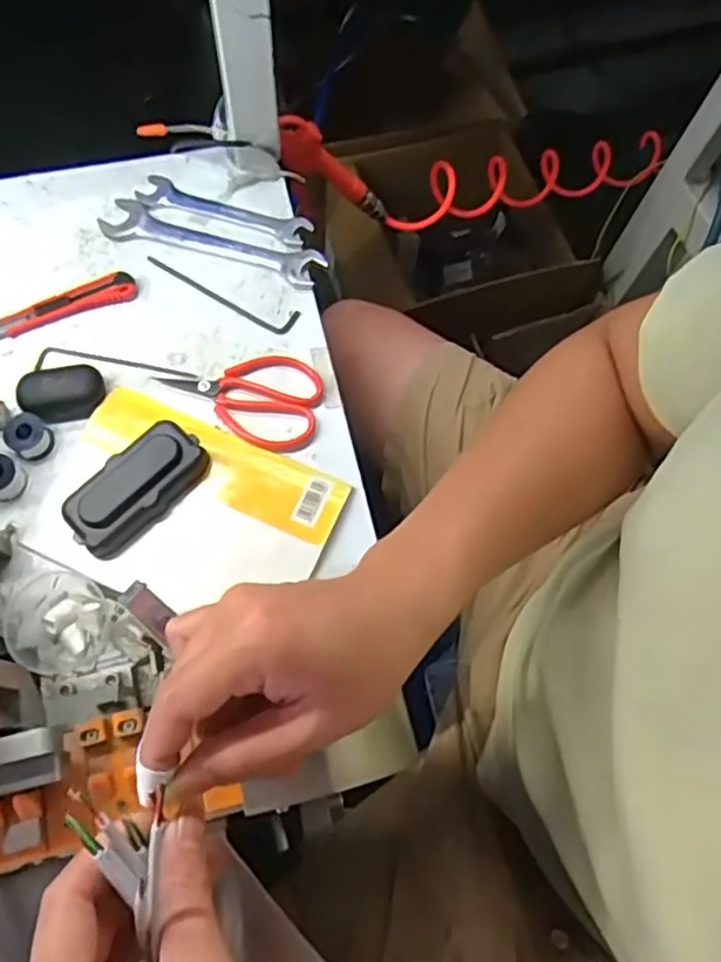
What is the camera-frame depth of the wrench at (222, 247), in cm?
59.6
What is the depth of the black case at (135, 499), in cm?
50.1
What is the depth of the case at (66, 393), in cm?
53.0
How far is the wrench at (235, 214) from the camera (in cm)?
61.1
